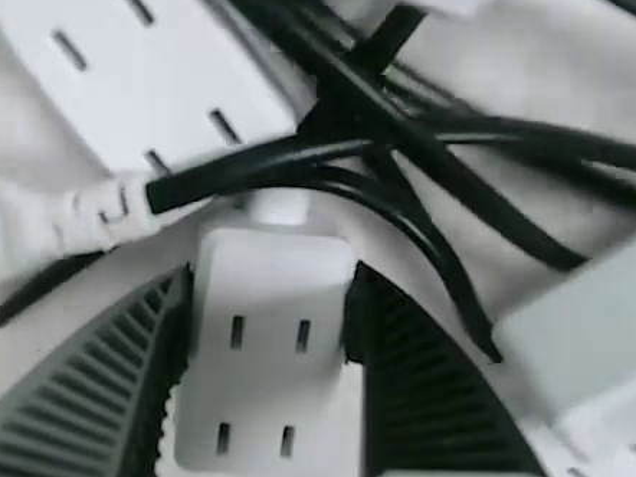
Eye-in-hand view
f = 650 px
the white outlet socket z-depth = 0.123 m
width of the white outlet socket = 0.028 m
